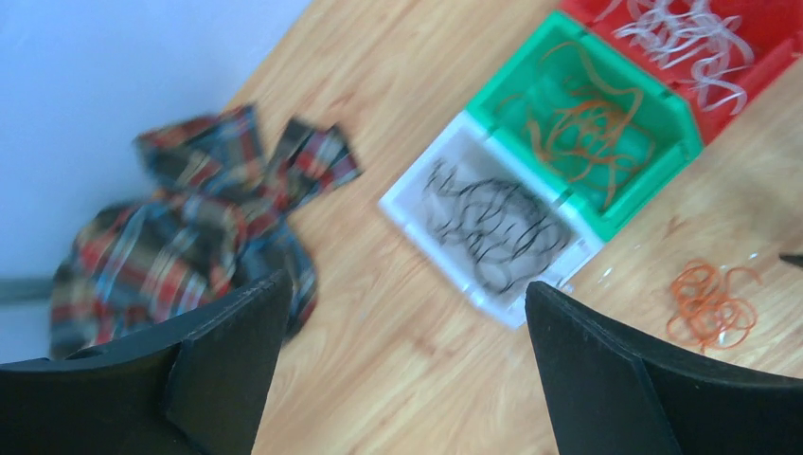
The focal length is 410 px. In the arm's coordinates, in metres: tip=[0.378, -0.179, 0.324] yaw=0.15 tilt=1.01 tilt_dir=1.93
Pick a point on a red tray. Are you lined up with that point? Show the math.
Red tray: pixel (771, 28)
Where the gripper would land, going straight down: (497, 278)
Offset right in the picture ≈ 0.240 m
Offset up in the picture ≈ 0.221 m
Picture right, in the arm's axes = (cos(yaw), sin(yaw)) = (cos(0.15), sin(0.15)) = (0.989, 0.149)
Picture up, in the arm's axes = (-sin(yaw), cos(yaw)) = (-0.149, 0.989)
Move = offset right * picture right + offset up * picture up = 0.240 * (0.989, 0.149) + 0.221 * (-0.149, 0.989) = (0.204, 0.254) m
New position = tip + move = (0.378, -0.179) + (0.204, 0.254) = (0.582, 0.075) m
Distance to move = sqrt(0.204^2 + 0.254^2) = 0.326 m
Lined up (within 0.02 m)? 0.326 >= 0.02, so no
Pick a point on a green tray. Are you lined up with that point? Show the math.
Green tray: pixel (526, 94)
Where the gripper would land, going straight down: (497, 278)
Offset right in the picture ≈ 0.032 m
Offset up in the picture ≈ 0.198 m
Picture right, in the arm's axes = (cos(yaw), sin(yaw)) = (cos(0.15), sin(0.15)) = (0.989, 0.149)
Picture up, in the arm's axes = (-sin(yaw), cos(yaw)) = (-0.149, 0.989)
Move = offset right * picture right + offset up * picture up = 0.032 * (0.989, 0.149) + 0.198 * (-0.149, 0.989) = (0.002, 0.201) m
New position = tip + move = (0.378, -0.179) + (0.002, 0.201) = (0.380, 0.022) m
Distance to move = sqrt(0.002^2 + 0.201^2) = 0.201 m
Lined up (within 0.02 m)? 0.201 >= 0.02, so no
